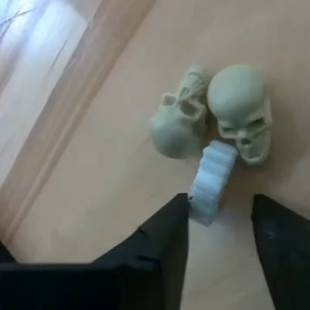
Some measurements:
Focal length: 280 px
how far the surface at (97,66) from the white ridged trinket near (211,182)
(in centimeters) Answer: ~7.5 cm
Checking: how far is the surface at (186,208) from my camera right now? (in centimeters) Answer: ~9.3 cm
From where the camera sits, does the surface at (276,250) lie nearer than the white ridged trinket near (211,182)? Answer: Yes
Say the depth of the surface at (174,244). (in centimeters) Answer: ~7.1 cm
